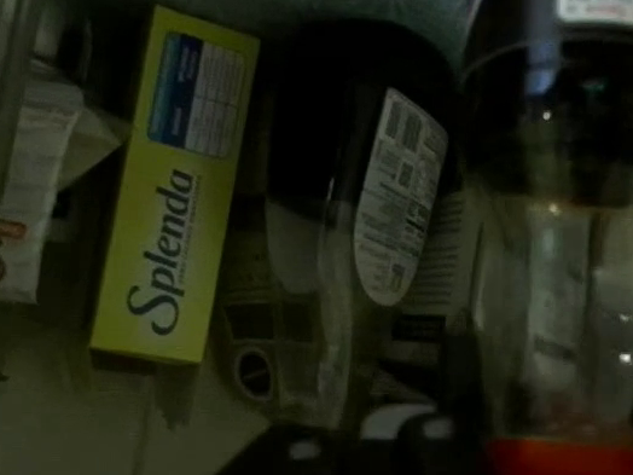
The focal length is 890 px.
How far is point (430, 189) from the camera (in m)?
0.394
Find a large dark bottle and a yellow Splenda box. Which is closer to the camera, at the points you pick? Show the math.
Large dark bottle: pixel (590, 29), depth ≈ 13.8 cm
Yellow Splenda box: pixel (198, 62), depth ≈ 37.4 cm
Comparison: 13.8 < 37.4
Answer: large dark bottle
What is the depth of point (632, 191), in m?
0.146
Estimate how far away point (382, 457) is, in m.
0.127
